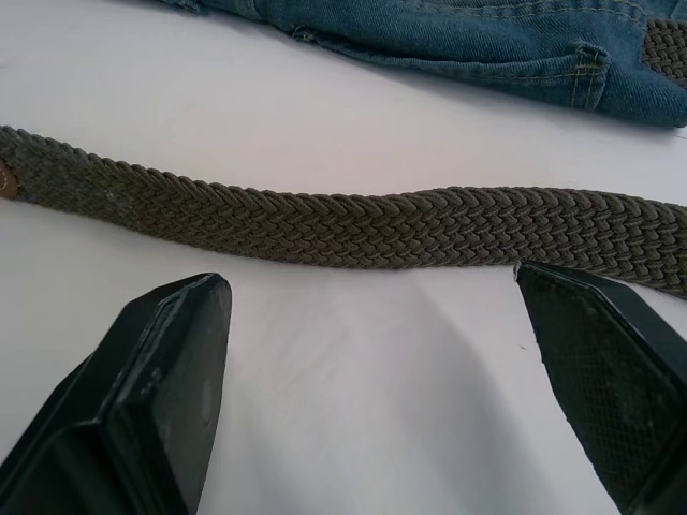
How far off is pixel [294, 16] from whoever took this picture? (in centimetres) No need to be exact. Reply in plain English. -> Relative to the camera, pixel [294, 16] sits at a depth of 24 cm.
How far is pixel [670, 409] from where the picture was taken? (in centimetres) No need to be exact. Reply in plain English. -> The range from the camera to pixel [670, 409] is 6 cm.
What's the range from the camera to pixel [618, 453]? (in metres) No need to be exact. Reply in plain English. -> The z-distance from the camera to pixel [618, 453] is 0.07 m.
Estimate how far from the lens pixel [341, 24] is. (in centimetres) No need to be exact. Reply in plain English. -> From the viewpoint of this photo, pixel [341, 24] is 23 cm away.
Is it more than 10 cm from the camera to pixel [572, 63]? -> Yep
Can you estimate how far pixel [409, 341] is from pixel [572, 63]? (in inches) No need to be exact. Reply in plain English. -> The 3D distance between pixel [572, 63] and pixel [409, 341] comes to 7 in.
